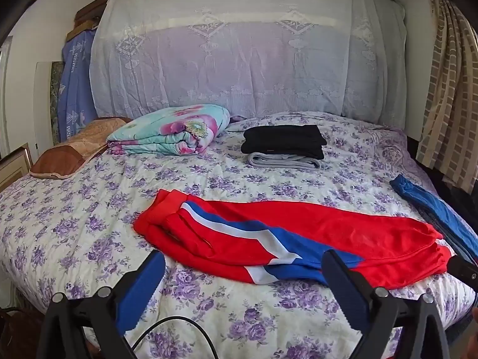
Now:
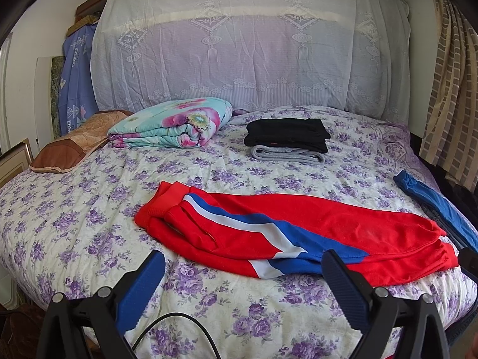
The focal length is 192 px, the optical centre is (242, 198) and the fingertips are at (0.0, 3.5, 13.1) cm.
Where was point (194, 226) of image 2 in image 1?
[191, 233]
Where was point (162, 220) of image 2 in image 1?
[160, 228]
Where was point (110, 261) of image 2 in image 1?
[110, 267]
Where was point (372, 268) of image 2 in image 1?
[367, 272]
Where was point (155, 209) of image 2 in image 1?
[154, 216]
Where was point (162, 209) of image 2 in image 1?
[160, 216]
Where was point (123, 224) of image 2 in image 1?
[122, 231]
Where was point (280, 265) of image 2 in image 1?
[275, 271]
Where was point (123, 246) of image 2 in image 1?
[123, 252]
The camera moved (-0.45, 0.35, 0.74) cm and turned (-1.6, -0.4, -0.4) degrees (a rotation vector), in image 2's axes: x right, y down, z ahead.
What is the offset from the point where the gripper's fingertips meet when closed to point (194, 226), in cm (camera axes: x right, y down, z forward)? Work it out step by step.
Same point in image 1: (191, 233)
Lens distortion: small
With the camera's turn undone = (191, 233) rotated by (1.6, 0.4, 0.4) degrees = (192, 227)
Shift in x = 192 − 194 = -2 px, too small to triangulate
Depth ≈ 28.2 cm
Right of the camera ≈ -7.3 cm
Down from the camera ≈ 4.2 cm
Offset = (right, down, depth) − fingertips = (-7.3, 4.2, 28.2) − (0.0, 3.5, 13.1) = (-7.3, 0.7, 15.1) cm
Between the fingers? no
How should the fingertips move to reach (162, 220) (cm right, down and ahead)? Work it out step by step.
Same point in image 1: (160, 228)
Lens distortion: small
With the camera's turn undone = (160, 228) rotated by (1.6, 0.4, 0.4) degrees = (162, 222)
Shift in y = 222 − 220 = 2 px, too small to triangulate
Depth ≈ 27.1 cm
Right of the camera ≈ -12.1 cm
Down from the camera ≈ 3.4 cm
Offset = (right, down, depth) − fingertips = (-12.1, 3.4, 27.1) − (0.0, 3.5, 13.1) = (-12.1, -0.1, 14.0) cm
Between the fingers? no
